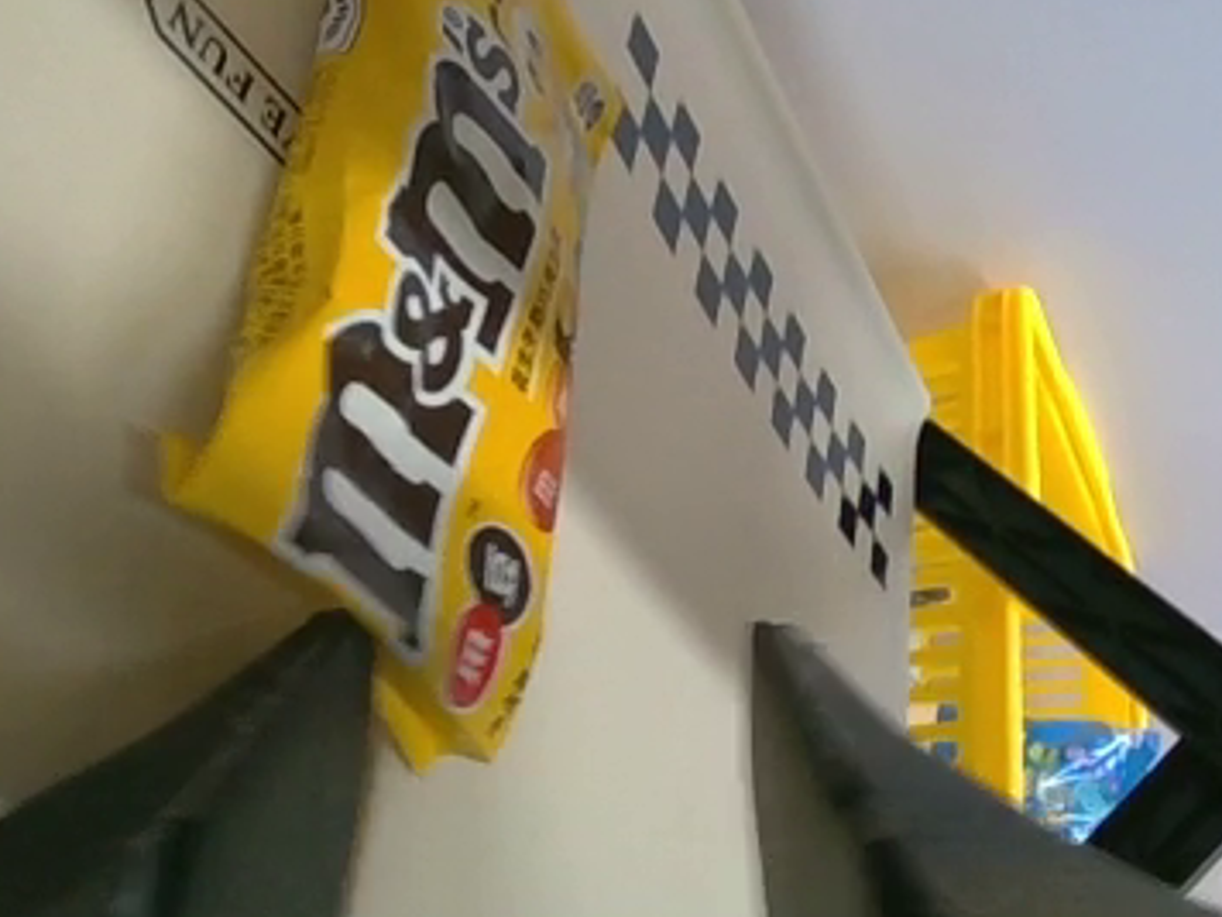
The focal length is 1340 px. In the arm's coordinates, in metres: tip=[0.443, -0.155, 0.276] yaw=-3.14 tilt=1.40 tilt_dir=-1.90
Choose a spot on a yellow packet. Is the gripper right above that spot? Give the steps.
Yellow packet: pixel (382, 444)
Going straight down, the gripper lands at: (439, 663)
Error right in the picture ≈ -0.014 m
Error up in the picture ≈ 0.022 m
Picture right, in the arm's axes = (cos(yaw), sin(yaw)) = (cos(-3.14), sin(-3.14)) = (-1.000, -0.002)
Picture up, in the arm's axes = (-sin(yaw), cos(yaw)) = (0.002, -1.000)
Move = error right · picture right + error up · picture up = -0.014 · (-1.000, -0.002) + 0.022 · (0.002, -1.000) = (0.014, -0.022) m
Target = tip + move = (0.443, -0.155) + (0.014, -0.022) = (0.457, -0.177) m
Distance to move = √(0.014² + (-0.022)²) = 0.026 m
Lined up (within 0.02 m)? 0.026 ≥ 0.02, so no
